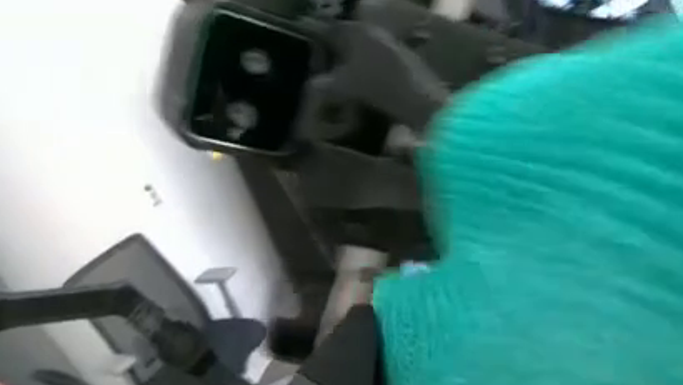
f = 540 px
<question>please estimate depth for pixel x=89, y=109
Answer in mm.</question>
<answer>2714</answer>
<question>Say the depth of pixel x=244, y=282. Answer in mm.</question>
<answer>3091</answer>
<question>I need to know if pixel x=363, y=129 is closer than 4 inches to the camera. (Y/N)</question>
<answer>N</answer>
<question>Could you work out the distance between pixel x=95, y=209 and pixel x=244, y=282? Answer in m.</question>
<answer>0.901</answer>
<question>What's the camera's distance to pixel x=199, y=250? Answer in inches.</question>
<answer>115.8</answer>
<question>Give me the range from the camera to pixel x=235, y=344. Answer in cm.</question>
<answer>229.8</answer>
